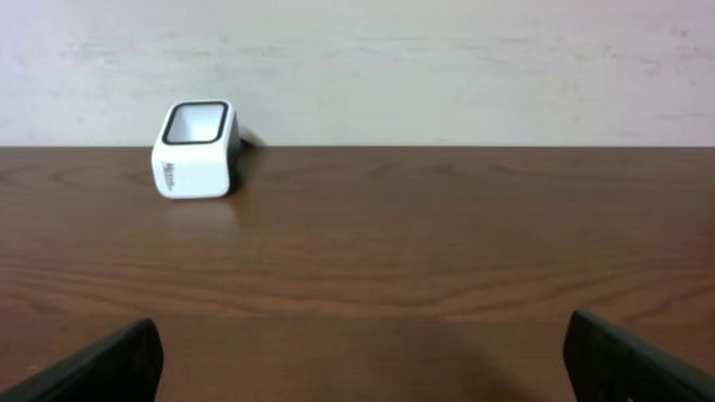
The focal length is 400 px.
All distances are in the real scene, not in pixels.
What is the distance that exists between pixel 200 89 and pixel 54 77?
21.4 cm

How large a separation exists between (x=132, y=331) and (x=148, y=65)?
22.93 inches

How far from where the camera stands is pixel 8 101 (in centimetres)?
60.0

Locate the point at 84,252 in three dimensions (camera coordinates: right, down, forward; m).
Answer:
(-0.272, 0.051, 0.394)

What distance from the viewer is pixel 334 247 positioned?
0.39 m

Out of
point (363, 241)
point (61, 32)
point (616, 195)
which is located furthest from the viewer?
point (61, 32)

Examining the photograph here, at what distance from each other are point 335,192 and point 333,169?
0.207 ft

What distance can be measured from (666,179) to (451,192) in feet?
0.91

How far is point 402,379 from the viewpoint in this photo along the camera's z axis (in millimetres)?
267

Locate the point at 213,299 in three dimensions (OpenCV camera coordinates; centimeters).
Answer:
(-12.1, 8.3, 33.5)

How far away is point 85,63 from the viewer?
1.859ft

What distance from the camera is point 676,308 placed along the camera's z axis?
1.028ft

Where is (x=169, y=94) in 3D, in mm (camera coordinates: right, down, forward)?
(-275, -156, 585)

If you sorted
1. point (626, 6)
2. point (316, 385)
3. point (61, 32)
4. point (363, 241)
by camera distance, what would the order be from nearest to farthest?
point (316, 385)
point (363, 241)
point (626, 6)
point (61, 32)

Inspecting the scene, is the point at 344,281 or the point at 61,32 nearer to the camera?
the point at 344,281

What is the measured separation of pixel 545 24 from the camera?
52.2cm

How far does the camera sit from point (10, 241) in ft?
1.36

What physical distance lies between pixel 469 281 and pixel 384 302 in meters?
0.08

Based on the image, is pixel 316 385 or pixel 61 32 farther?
pixel 61 32

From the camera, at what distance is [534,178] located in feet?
1.68

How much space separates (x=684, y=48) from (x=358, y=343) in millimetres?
583

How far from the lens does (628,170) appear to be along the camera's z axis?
523 millimetres
